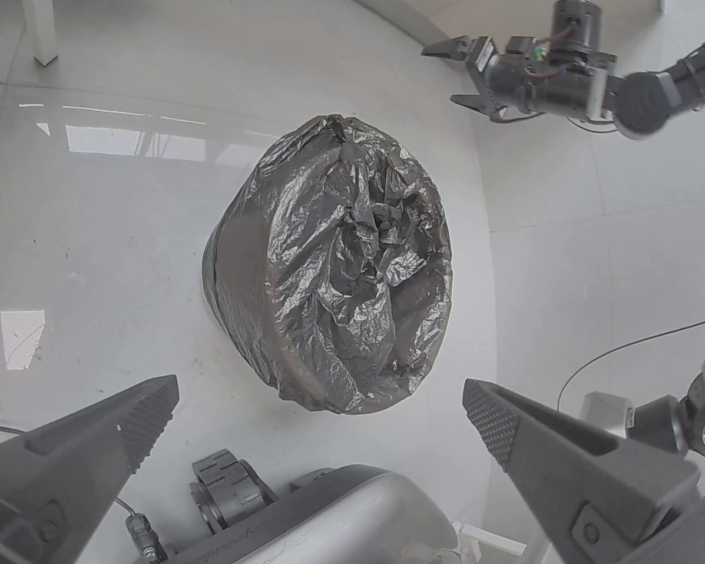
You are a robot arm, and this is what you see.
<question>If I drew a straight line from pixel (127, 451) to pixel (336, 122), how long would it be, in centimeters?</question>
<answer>27.0 cm</answer>
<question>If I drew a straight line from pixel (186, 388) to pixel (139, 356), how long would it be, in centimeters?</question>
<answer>7.7 cm</answer>
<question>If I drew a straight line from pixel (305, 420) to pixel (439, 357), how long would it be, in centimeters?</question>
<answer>42.8 cm</answer>
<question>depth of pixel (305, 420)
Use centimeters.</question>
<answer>50.4 cm</answer>
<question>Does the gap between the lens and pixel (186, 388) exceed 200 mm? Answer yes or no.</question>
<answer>yes</answer>
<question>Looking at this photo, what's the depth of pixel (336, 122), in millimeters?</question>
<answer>250 mm</answer>
